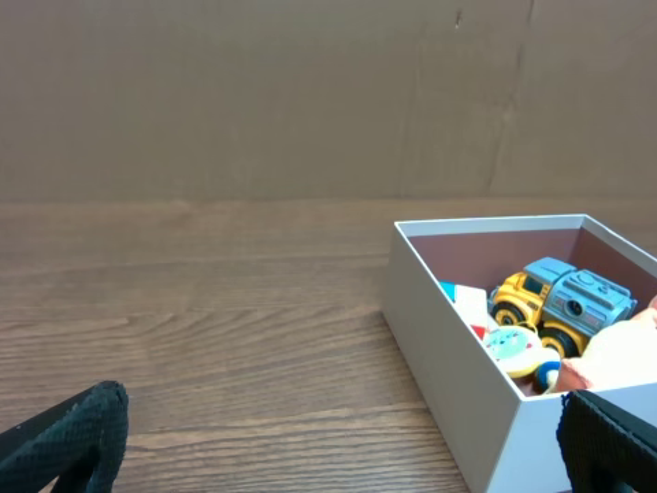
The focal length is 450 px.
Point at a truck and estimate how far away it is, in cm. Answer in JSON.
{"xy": [553, 296], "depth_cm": 34.5}
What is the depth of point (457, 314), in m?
0.264
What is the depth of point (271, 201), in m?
0.600
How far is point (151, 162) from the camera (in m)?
0.547
